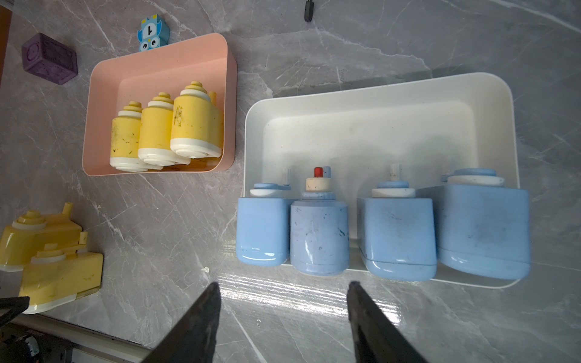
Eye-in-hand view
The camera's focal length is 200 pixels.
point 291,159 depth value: 280mm.
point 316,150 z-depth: 272mm.
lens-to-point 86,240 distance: 378mm.
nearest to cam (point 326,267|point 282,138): Point 326,267.
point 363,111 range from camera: 259mm.
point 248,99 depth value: 312mm.
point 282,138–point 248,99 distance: 83mm.
